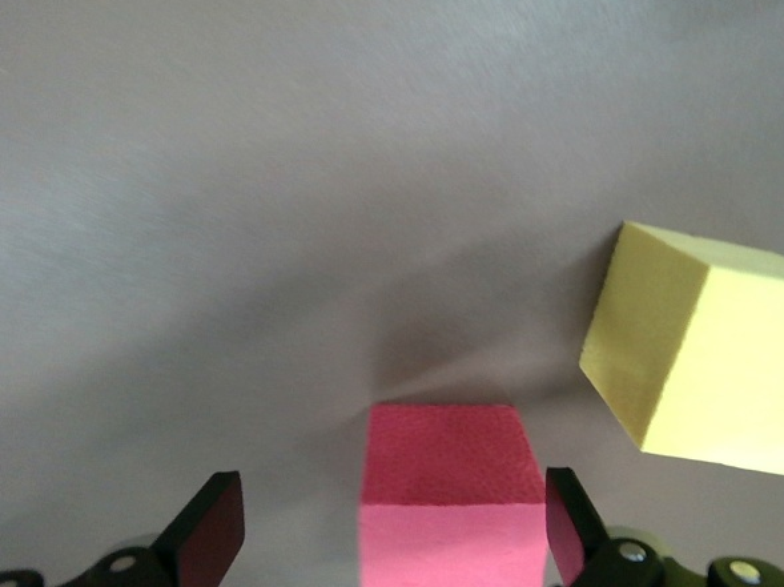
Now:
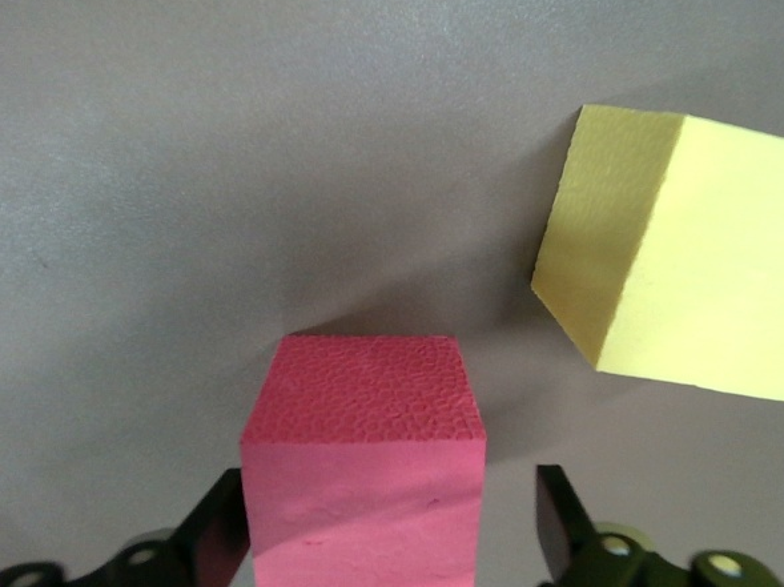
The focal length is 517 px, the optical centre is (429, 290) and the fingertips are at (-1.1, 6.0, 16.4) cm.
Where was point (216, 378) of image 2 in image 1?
[313, 439]
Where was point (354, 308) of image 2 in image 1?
[431, 381]
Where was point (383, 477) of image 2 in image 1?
[469, 533]
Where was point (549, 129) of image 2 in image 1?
[595, 240]
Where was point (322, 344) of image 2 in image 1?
[406, 413]
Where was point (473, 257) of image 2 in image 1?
[531, 341]
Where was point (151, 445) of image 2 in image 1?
[257, 493]
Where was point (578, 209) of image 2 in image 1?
[621, 312]
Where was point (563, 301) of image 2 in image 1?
[610, 388]
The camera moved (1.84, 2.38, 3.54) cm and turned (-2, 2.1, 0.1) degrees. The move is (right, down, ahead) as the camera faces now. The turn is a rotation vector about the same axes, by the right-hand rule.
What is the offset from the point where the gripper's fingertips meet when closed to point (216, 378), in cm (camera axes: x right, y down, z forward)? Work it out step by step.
Same point in image 1: (313, 439)
Lens distortion: small
With the camera's turn undone = (313, 439) rotated by (2, -2.1, -0.1) degrees = (294, 421)
Disparity in x = 294 - 216 = 78 px
Pixels from centre = 294 - 429 = -135 px
Depth = (focal length · move right - pixels from centre · move ahead) / disparity = (517 · 1.84 - (-135) · 3.54) / 78 = (951.28 - (-477.9)) / 78 = 1429.18 / 78 = 18.3 cm
Right of the camera = (x - centre x) · depth / focal length = (216 - 429) · 18.3 / 517 = -7.5 cm
Down from the camera = (y - centre y) · depth / focal length = (378 - 290) · 18.3 / 517 = 3.1 cm
Offset = (right, down, depth) - fingertips = (-7.5, 3.1, 18.3) - (-1.1, 6.0, 16.4) = (-6.4, -2.9, 1.9) cm
Is that point where the fingertips would close? no
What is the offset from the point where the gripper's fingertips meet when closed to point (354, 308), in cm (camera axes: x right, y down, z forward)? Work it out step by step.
Same point in image 1: (431, 381)
Lens distortion: small
With the camera's turn undone = (431, 381) rotated by (2, -2.1, -0.1) degrees = (412, 363)
Disparity in x = 412 - 354 = 58 px
Pixels from centre = 412 - 429 = -17 px
Depth = (focal length · move right - pixels from centre · move ahead) / disparity = (517 · 1.84 - (-17) · 3.54) / 58 = (951.28 - (-60.18)) / 58 = 1011.46 / 58 = 17.4 cm
Right of the camera = (x - centre x) · depth / focal length = (354 - 429) · 17.4 / 517 = -2.5 cm
Down from the camera = (y - centre y) · depth / focal length = (308 - 290) · 17.4 / 517 = 0.6 cm
Offset = (right, down, depth) - fingertips = (-2.5, 0.6, 17.4) - (-1.1, 6.0, 16.4) = (-1.4, -5.4, 1.0) cm
Is that point where the fingertips would close? no
